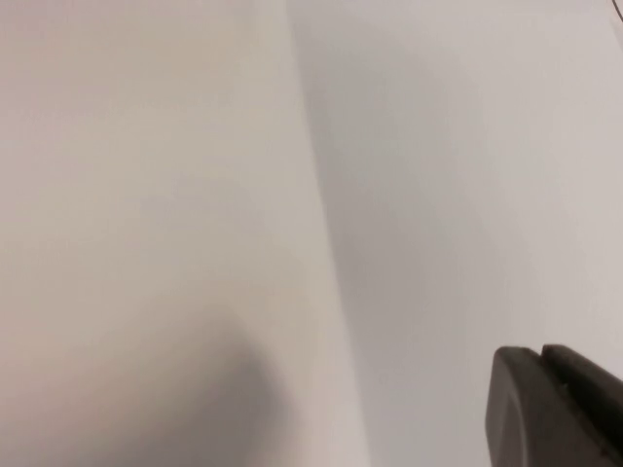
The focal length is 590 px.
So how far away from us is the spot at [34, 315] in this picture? 23.0 cm.
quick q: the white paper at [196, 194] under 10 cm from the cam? nope
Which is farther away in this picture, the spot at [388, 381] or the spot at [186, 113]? Looks like the spot at [186, 113].
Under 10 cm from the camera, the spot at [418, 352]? nope
